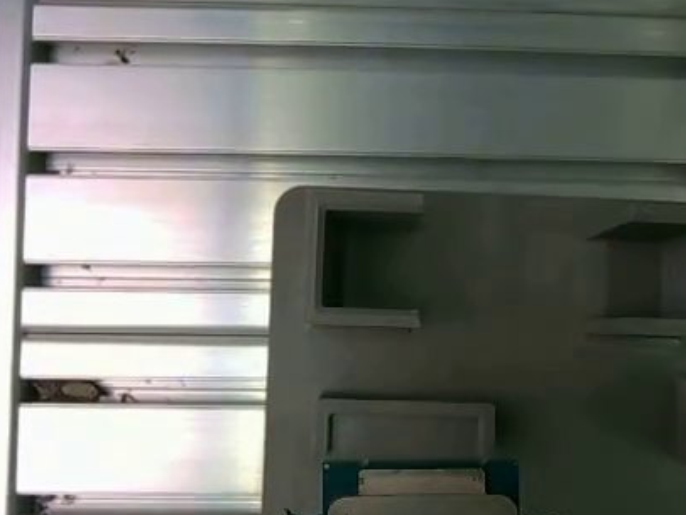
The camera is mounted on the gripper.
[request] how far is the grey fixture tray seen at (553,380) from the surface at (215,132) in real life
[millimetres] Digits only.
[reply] 146
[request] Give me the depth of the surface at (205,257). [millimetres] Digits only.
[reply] 237
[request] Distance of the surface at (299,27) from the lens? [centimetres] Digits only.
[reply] 24.5
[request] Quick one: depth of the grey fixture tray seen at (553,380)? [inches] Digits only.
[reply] 8.8
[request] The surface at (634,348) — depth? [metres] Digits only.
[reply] 0.224
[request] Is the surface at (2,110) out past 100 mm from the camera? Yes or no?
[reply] yes
